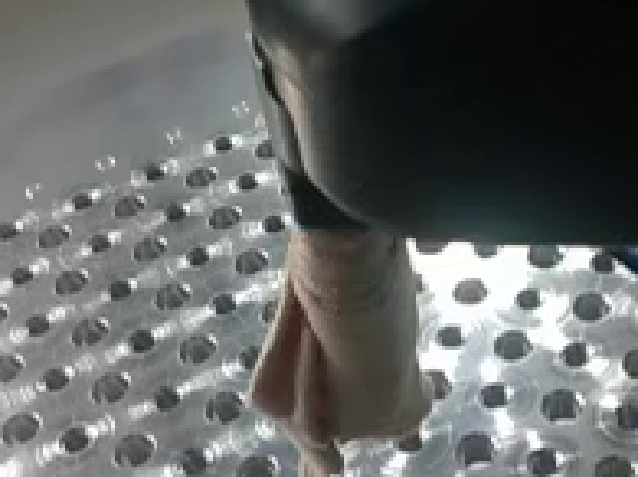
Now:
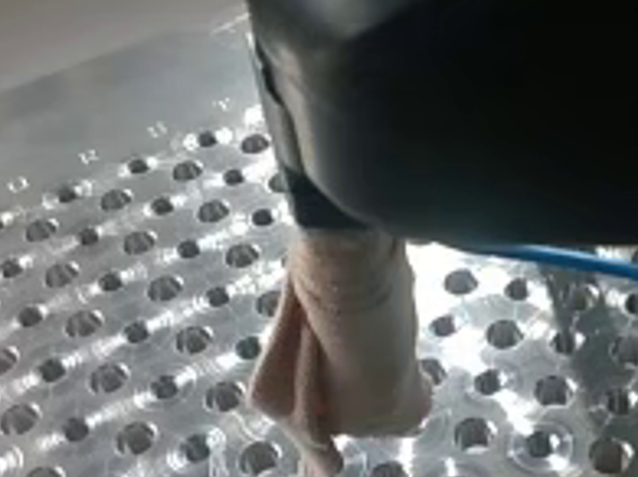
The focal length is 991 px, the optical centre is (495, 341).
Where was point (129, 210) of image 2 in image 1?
[141, 218]
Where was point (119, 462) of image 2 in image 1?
[115, 474]
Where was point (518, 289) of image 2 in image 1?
[529, 298]
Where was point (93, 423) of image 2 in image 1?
[95, 433]
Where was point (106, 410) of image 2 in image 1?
[108, 420]
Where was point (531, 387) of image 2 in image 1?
[538, 401]
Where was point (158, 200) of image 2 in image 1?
[171, 208]
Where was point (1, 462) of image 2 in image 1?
[0, 472]
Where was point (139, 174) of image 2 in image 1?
[153, 182]
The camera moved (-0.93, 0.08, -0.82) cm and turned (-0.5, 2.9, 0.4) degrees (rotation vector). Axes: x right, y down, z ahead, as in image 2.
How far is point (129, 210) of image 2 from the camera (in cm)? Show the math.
In image 1: (141, 218)
Lens distortion: small
With the camera's turn undone = (141, 218) rotated by (0.5, -2.9, -0.4) degrees = (82, 209)
Disparity in x = 82 - 129 = -47 px
Pixels from centre = 82 - 495 = -413 px
Depth = (focal length * move right - pixels from centre * move ahead) / disparity = (991 * (-0.93) - (-413) * (-0.82)) / (-47) = (-921.63 - 338.66) / (-47) = -1260.29 / (-47) = 26.8 cm
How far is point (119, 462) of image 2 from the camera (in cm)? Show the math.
In image 1: (115, 474)
Lens distortion: small
With the camera's turn undone = (115, 474) rotated by (0.5, -2.9, -0.4) degrees = (58, 471)
Disparity in x = 58 - 119 = -61 px
Pixels from centre = 58 - 495 = -437 px
Depth = (focal length * move right - pixels from centre * move ahead) / disparity = (991 * (-0.93) - (-437) * (-0.82)) / (-61) = (-921.63 - 358.34) / (-61) = -1279.97 / (-61) = 21.0 cm
